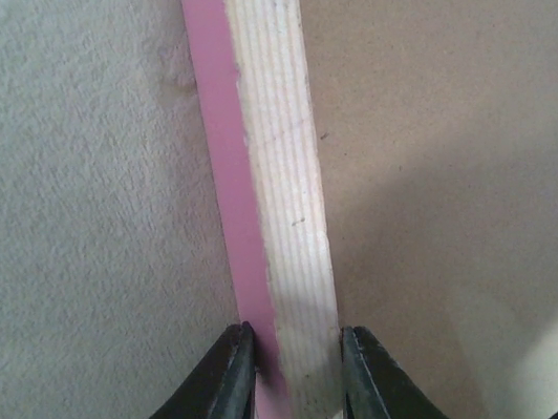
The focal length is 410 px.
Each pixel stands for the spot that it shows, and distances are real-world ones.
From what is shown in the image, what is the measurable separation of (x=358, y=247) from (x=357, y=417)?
0.203ft

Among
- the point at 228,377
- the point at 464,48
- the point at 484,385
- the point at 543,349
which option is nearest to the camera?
the point at 228,377

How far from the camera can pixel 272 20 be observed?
7.6cm

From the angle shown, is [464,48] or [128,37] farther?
[464,48]

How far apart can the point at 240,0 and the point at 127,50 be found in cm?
2.4

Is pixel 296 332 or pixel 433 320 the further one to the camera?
pixel 433 320

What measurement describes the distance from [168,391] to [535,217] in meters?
0.150

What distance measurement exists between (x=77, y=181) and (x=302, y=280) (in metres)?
0.047

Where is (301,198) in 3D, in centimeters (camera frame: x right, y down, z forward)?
(0.5, -0.2, 8.2)

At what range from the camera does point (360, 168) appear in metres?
0.112

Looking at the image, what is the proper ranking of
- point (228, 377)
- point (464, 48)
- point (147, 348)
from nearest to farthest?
point (228, 377)
point (147, 348)
point (464, 48)

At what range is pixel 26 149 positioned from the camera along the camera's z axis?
7.3cm

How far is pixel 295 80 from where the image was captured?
0.258 feet

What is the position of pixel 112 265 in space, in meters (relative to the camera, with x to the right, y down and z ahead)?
(-0.033, 0.011, 0.083)

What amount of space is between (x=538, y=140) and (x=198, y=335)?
145mm

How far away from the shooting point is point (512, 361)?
6.56 inches

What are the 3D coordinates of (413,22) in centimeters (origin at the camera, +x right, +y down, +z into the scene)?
(3.8, -5.3, 11.4)

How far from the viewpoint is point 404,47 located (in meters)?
0.114

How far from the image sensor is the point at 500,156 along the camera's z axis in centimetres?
14.4

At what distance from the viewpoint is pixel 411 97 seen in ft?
0.386

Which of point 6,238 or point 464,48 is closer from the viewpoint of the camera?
point 6,238

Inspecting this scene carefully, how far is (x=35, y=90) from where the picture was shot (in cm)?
7.2
